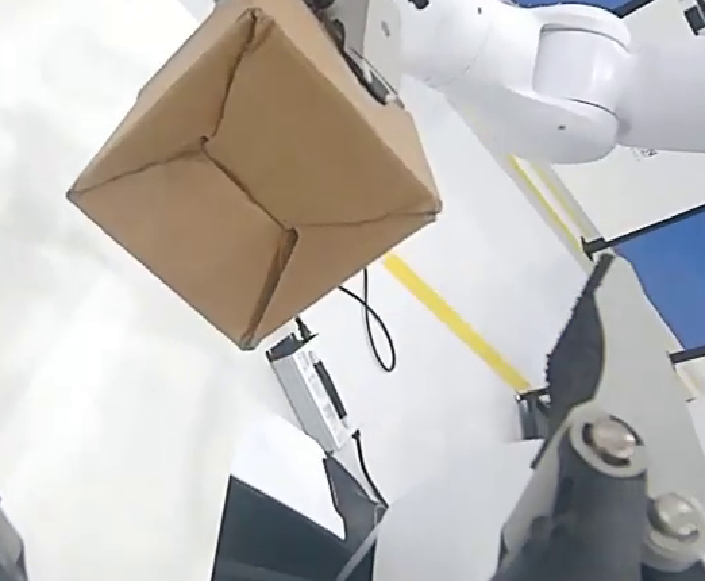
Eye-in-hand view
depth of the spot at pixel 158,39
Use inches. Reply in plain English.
From where the picture was taken, the spot at pixel 158,39 is about 24.0 in away.
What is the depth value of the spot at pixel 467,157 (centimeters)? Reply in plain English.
The range from the camera to the spot at pixel 467,157 is 313.0 cm.
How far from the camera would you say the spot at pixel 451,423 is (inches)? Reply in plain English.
Along the camera's viewing axis, the spot at pixel 451,423 is 81.8 in out.
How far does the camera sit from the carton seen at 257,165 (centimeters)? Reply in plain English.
The estimated depth of the carton seen at 257,165 from the camera is 18.4 cm.
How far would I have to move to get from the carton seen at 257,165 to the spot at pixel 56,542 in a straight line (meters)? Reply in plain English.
The carton seen at 257,165 and the spot at pixel 56,542 are 0.298 m apart.
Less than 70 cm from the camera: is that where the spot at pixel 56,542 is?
yep
